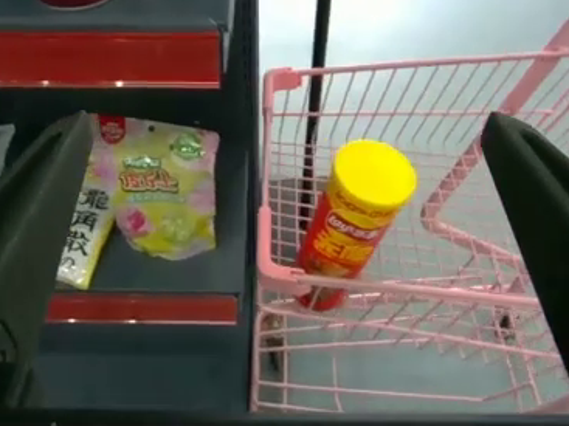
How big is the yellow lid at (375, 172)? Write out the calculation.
Real size ≈ 6.8 cm
Endpoints: (335, 156), (414, 189)
Size in the image = √((414 − 335)² + (189 − 156)²) = 86 px
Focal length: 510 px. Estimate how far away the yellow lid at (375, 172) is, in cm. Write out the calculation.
Depth = focal length × real size / size in the image = 510 × 6.8 / 86 = 40.3 cm
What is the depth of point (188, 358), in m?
1.004
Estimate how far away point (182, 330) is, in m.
1.038
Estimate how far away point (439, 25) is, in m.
2.024
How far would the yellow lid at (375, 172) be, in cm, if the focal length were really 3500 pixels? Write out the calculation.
Depth = focal length × real size / size in the image = 3500 × 6.8 / 86 = 276.7 cm
